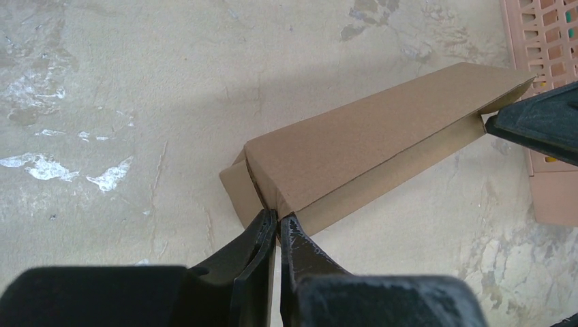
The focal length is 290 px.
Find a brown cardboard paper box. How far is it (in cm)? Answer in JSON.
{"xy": [313, 169], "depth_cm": 13.7}
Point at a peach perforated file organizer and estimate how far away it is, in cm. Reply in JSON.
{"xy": [540, 20], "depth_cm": 35.0}
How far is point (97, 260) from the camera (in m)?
0.197
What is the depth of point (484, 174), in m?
0.353
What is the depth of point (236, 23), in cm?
24.4
